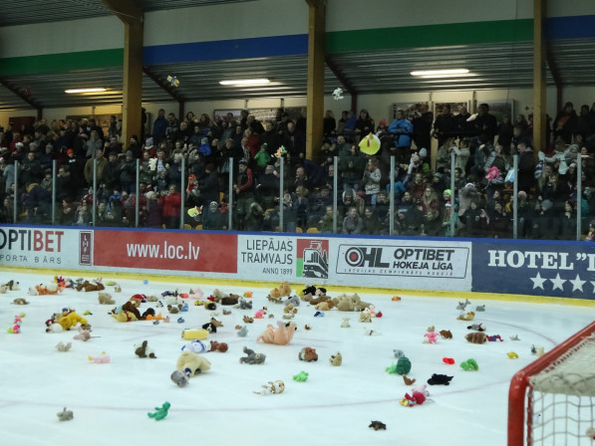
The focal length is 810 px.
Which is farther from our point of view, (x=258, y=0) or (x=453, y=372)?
(x=258, y=0)

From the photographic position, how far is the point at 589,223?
11.9 m

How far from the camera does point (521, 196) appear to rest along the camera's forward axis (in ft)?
40.8

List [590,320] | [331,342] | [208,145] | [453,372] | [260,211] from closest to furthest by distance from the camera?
[453,372]
[331,342]
[590,320]
[260,211]
[208,145]

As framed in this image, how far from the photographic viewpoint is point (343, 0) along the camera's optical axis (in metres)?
18.0

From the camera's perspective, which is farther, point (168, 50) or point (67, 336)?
point (168, 50)

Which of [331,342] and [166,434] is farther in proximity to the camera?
[331,342]

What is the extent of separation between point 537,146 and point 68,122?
12.2 metres

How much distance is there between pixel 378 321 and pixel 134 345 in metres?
3.27

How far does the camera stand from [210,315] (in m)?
9.87

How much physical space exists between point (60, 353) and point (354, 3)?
1291cm

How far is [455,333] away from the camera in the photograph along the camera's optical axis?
859cm

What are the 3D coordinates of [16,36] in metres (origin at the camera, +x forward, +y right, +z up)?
(22.28, -7.63, 5.08)

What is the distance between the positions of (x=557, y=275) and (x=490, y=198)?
157 cm

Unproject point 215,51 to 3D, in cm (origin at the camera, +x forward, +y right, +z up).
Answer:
(1961, -197, 415)

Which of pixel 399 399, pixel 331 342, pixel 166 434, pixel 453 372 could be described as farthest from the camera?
pixel 331 342

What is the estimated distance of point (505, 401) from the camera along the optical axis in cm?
529

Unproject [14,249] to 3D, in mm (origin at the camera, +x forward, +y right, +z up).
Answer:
(17932, -6186, -578)

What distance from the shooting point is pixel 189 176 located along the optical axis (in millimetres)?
15111

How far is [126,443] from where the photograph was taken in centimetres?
421

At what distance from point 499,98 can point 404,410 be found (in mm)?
15922

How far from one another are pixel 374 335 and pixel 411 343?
603 mm

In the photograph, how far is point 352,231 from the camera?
13.9 meters
